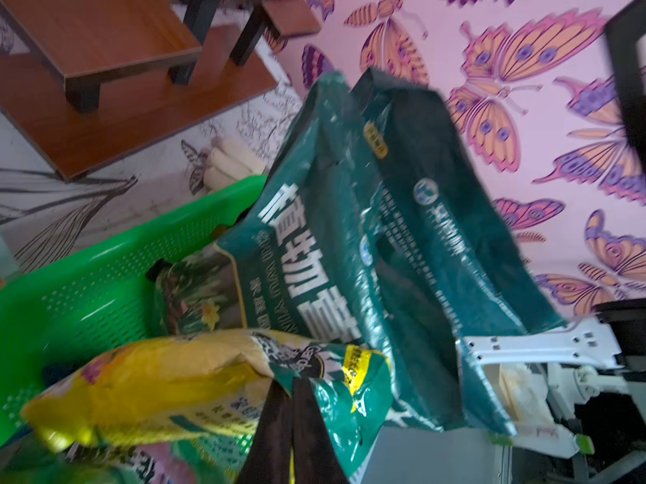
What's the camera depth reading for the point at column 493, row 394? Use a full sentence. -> From the viewpoint of this photo, the point at column 493, row 394 is 17 cm away.
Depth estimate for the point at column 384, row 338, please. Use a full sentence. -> From where the picture was taken, the point at column 384, row 338 is about 17 cm away.
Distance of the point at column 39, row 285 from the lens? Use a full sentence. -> Measured from the camera, the point at column 39, row 285 is 19 cm away.
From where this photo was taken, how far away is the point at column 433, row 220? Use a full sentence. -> The photo places the point at column 433, row 220 at a depth of 23 cm.
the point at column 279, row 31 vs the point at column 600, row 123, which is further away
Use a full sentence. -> When the point at column 279, row 31 and the point at column 600, row 123 are compared by camera distance, the farther is the point at column 600, row 123.
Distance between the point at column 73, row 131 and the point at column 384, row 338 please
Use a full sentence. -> The point at column 384, row 338 lies at a distance from the point at column 73, row 131 of about 41 cm.
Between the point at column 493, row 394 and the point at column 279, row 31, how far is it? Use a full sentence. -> The distance separating the point at column 279, row 31 and the point at column 493, row 394 is roughly 47 cm.
